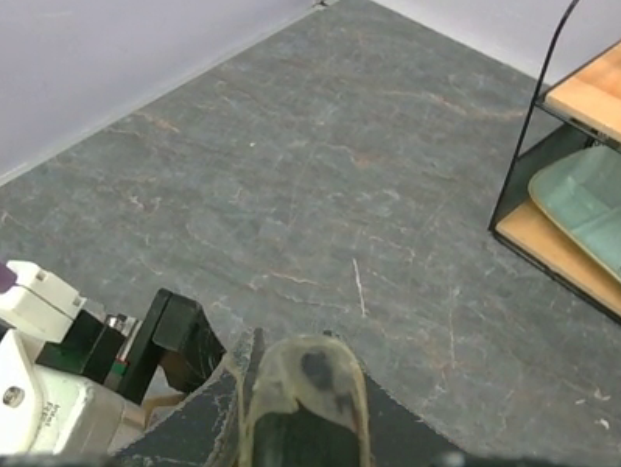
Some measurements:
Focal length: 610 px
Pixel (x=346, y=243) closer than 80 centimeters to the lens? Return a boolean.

true

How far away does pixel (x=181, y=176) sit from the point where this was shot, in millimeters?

Roughly 672 millimeters.

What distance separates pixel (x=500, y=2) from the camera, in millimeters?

I'd say 779 millimeters.

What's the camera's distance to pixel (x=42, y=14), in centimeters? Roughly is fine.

Approximately 68 centimeters.

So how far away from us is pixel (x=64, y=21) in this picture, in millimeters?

Approximately 705 millimeters.

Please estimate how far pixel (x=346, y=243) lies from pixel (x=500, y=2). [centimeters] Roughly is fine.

About 40 centimeters, straight-line.

